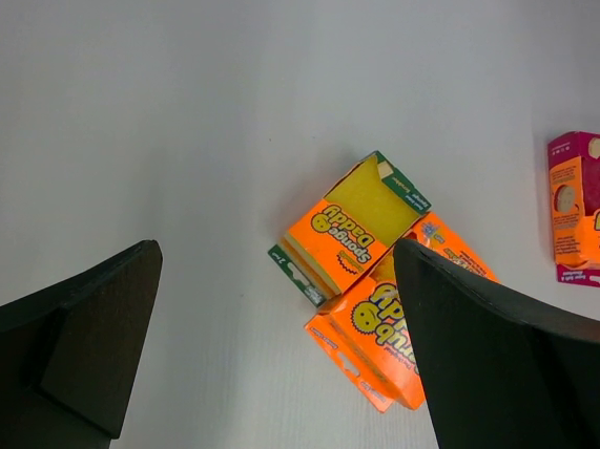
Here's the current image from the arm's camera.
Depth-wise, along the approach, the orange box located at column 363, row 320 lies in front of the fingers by 59mm.
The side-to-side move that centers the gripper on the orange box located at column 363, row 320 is 72mm to the right.
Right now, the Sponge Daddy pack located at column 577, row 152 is 405mm from the gripper tips.
